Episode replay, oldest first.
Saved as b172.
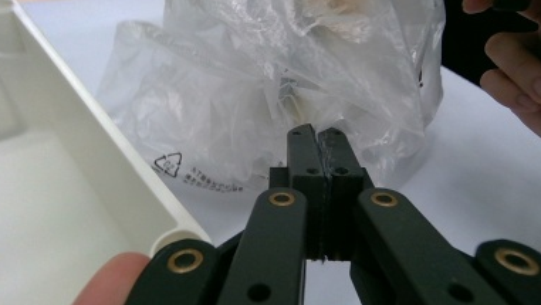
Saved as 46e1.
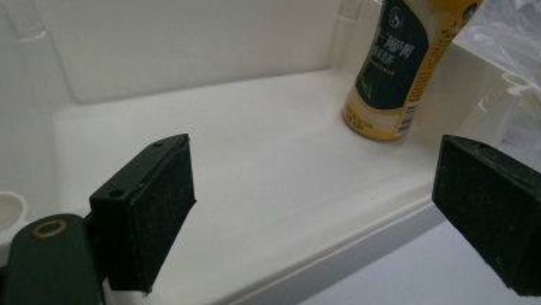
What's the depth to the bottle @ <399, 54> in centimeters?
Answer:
21.7
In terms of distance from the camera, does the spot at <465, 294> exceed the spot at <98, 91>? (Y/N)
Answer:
N
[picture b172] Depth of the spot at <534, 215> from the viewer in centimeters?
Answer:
24.1
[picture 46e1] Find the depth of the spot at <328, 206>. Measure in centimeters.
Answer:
20.5
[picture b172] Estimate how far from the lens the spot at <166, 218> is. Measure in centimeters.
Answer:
10.8
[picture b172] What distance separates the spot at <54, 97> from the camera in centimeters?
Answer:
16.8
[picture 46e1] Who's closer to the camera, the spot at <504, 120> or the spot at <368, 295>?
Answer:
spot at <368, 295>
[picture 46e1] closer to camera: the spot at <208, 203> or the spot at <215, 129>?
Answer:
spot at <208, 203>
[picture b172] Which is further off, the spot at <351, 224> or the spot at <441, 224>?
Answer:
spot at <441, 224>
